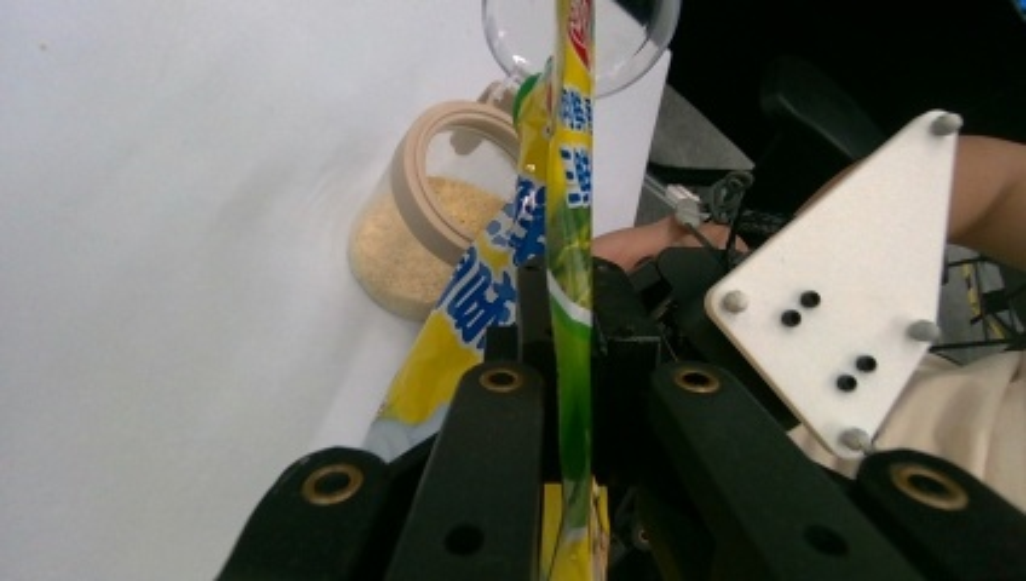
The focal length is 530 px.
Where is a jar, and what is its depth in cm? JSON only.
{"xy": [412, 219], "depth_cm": 21.6}
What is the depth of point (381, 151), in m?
0.32
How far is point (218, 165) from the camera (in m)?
0.27
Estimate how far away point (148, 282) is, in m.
0.23
